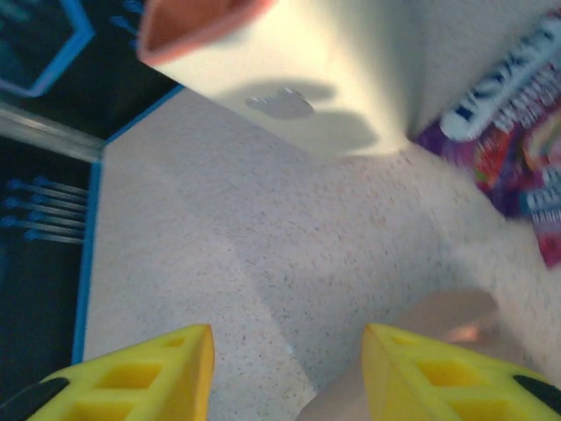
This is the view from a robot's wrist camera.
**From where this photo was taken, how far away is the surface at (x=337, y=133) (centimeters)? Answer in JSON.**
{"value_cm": 28.9}

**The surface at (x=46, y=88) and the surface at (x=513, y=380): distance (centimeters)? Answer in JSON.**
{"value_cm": 76.1}

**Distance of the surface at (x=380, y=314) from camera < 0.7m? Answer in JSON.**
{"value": true}

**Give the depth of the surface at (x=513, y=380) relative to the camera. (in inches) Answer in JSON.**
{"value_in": 2.4}

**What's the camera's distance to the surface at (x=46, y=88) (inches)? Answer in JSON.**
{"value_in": 24.0}

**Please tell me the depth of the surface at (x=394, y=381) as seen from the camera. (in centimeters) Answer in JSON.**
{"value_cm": 6.7}

